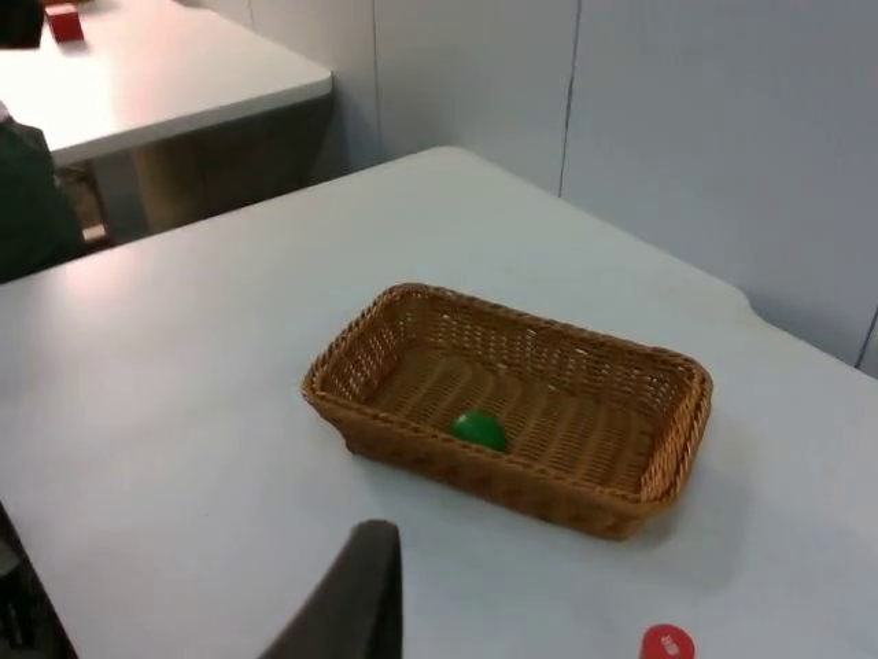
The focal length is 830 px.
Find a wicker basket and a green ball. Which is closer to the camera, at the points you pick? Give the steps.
Wicker basket: at (601, 415), depth ≈ 70.7 cm
Green ball: at (480, 429), depth ≈ 63.6 cm
Compare the depths: 63.6 < 70.7
Closer to the camera: green ball
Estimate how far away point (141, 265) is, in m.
0.913
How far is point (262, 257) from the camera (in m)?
0.927
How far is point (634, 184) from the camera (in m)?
0.930
